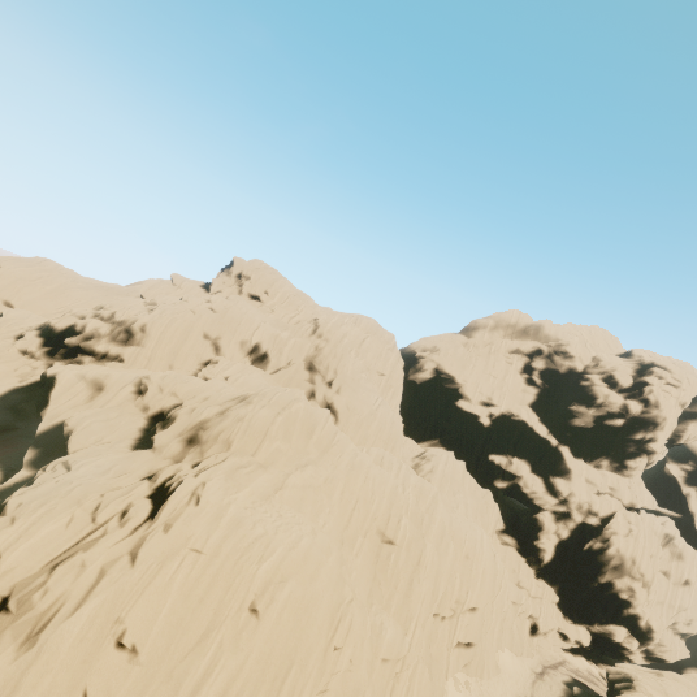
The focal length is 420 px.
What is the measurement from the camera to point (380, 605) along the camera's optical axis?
85.2 ft

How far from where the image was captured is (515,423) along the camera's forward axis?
57.1m

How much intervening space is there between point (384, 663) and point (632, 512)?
4028 cm

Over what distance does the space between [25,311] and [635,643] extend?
77.3 metres

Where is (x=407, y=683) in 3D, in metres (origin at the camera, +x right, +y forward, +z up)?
(3.49, 24.72, -19.47)

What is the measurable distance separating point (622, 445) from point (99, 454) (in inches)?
2260

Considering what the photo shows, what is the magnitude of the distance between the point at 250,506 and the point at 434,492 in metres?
21.8

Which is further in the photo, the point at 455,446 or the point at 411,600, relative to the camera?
the point at 455,446

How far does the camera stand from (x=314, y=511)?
22.9 meters

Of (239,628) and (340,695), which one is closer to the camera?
(239,628)

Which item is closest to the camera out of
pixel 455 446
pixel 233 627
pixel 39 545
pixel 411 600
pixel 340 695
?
pixel 233 627

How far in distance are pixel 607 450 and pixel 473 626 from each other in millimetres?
31512

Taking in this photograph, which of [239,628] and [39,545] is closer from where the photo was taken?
[239,628]

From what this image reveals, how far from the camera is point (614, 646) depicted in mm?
47124

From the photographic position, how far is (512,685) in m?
35.8

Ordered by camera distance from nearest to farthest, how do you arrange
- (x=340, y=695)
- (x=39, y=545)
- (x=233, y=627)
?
(x=233, y=627), (x=39, y=545), (x=340, y=695)

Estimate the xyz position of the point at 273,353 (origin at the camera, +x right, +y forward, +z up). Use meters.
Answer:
(-7.79, 44.07, -0.49)

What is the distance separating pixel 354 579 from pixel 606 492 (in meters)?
41.9

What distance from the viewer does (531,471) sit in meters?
53.9

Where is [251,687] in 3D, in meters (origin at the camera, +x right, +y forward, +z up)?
(-3.06, 13.73, -10.82)

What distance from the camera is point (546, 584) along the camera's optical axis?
47.3 m

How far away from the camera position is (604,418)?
175 feet

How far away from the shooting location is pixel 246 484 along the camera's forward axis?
65.8ft
